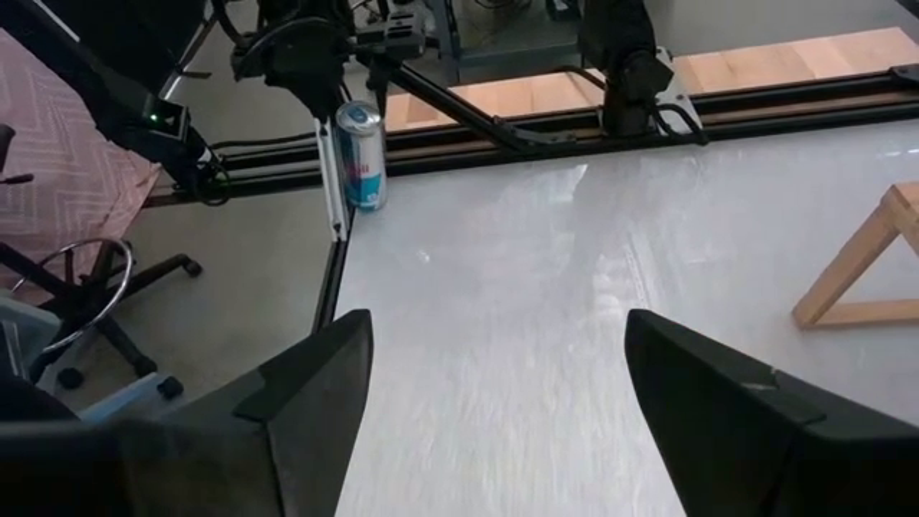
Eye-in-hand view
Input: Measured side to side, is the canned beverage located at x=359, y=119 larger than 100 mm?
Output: Nope.
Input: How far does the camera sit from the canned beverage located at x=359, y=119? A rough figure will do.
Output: Roughly 50 cm.
